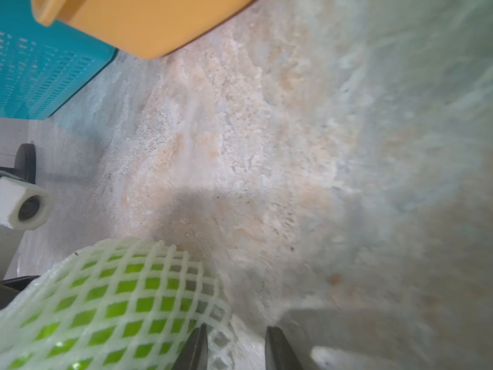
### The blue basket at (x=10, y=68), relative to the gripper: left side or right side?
Left, that's it.

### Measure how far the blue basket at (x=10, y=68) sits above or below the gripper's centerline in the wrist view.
Shift 102 millimetres up to line up.

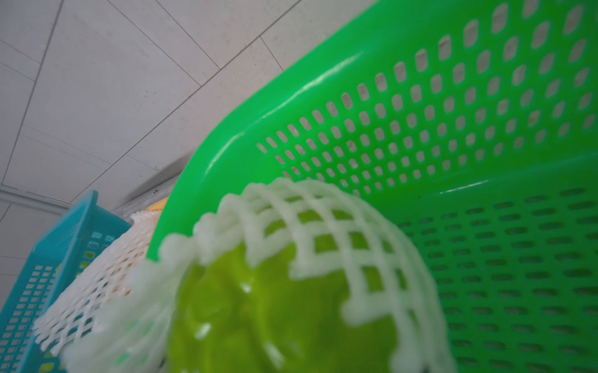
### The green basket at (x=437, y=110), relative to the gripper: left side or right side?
Right, that's it.

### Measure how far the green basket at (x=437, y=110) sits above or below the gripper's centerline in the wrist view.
Shift 78 millimetres up to line up.

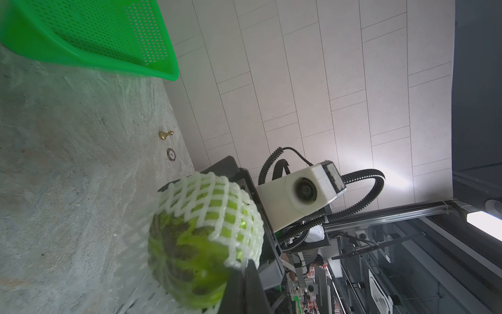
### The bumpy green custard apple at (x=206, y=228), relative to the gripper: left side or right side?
Left, that's it.

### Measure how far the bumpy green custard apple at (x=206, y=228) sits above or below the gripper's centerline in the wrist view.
Shift 20 millimetres up to line up.

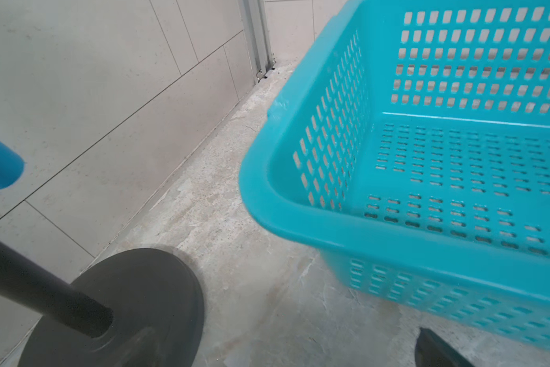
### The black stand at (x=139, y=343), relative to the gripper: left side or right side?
Left, that's it.

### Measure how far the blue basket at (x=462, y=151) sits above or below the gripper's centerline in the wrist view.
Shift 7 millimetres up to line up.

